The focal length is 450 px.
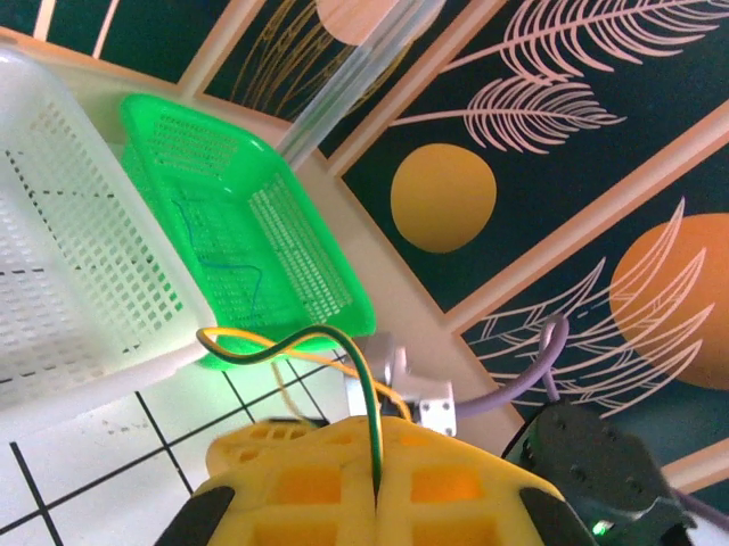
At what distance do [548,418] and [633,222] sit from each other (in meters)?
0.504

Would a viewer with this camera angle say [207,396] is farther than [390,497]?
Yes

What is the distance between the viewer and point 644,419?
62.9cm

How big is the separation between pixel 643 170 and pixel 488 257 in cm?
23.9

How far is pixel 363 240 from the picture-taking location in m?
0.805

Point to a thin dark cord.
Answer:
(234, 266)

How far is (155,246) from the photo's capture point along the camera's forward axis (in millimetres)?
395

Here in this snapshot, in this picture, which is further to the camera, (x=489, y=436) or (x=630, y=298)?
(x=489, y=436)

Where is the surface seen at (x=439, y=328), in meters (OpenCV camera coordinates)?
(0.128, 0.088, 0.755)

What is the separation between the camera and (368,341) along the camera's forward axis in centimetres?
24.2

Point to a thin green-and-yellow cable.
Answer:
[299, 337]

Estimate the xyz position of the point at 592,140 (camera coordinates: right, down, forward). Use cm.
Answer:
(32.2, -18.9, 62.5)

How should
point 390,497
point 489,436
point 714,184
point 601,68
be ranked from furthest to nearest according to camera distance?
point 489,436 → point 601,68 → point 714,184 → point 390,497

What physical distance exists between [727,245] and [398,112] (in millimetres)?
504

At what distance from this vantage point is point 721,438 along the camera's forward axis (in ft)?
1.932

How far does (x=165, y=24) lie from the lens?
506mm

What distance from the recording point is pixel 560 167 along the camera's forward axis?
2.123 feet

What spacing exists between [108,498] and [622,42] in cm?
76.7

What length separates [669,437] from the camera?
0.617 metres
